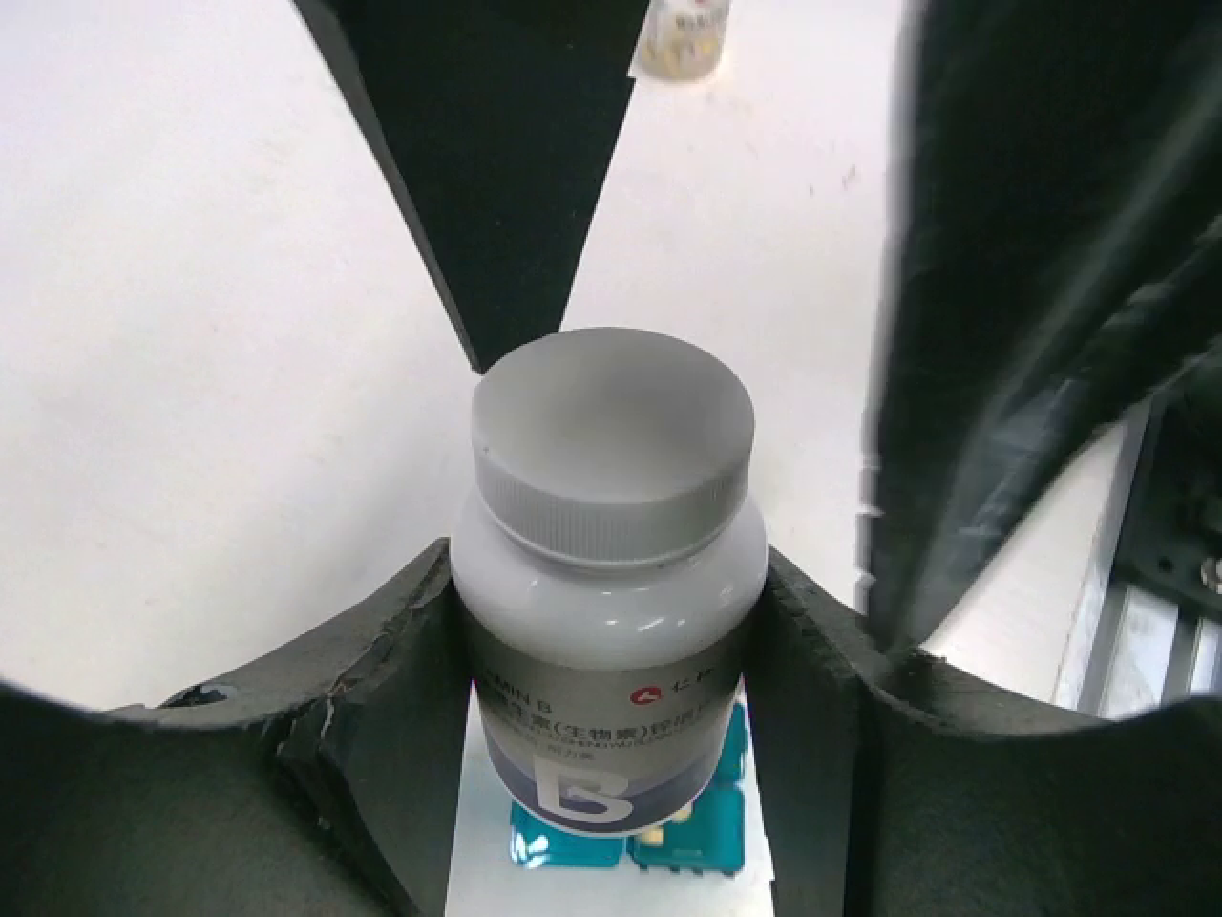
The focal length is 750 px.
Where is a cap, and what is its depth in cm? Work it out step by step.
Position in the image: (613, 434)
Edge pixels: (474, 447), (751, 447)
Size in the image = 751 - 474 = 277 px
Physical size ≈ 3.5 cm
Distance from the camera = focal length · physical size / size in the image = 750 · 3.5 / 277 = 9.5 cm
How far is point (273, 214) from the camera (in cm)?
38.5
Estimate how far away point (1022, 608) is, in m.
0.307
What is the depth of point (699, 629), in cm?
10.4
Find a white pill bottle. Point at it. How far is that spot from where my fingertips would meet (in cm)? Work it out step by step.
Where the fingertips would meet: at (612, 557), depth ≈ 14.9 cm
White pill bottle: at (608, 549), depth ≈ 9.3 cm
Forward = object depth - fingertip depth = 9.3 - 14.9 = -5.6 cm
Right of the fingertips ≈ -0.1 cm
Down from the fingertips ≈ -0.8 cm
Total distance = √(forward² + right² + down²) = √((-5.6)² + (-0.1)² + (-0.8)²) = 5.7 cm
